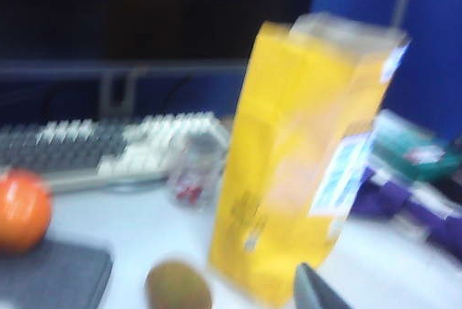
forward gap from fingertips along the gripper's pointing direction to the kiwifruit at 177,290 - 19.5 cm
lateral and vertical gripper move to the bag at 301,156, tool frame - 12.2 cm right, then 15.1 cm down
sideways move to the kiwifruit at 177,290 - 0.9 cm right
